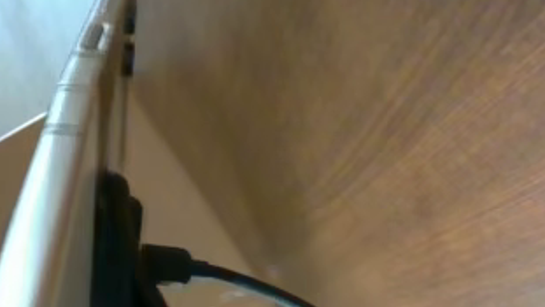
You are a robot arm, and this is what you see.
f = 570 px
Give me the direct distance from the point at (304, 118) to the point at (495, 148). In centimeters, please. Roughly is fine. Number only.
18
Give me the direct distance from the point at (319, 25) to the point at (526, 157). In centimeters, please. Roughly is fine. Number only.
16
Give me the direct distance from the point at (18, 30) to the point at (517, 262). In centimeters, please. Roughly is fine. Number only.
62
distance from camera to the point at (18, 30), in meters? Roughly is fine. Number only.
0.70
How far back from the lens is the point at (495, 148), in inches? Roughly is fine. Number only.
13
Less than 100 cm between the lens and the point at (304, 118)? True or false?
True.
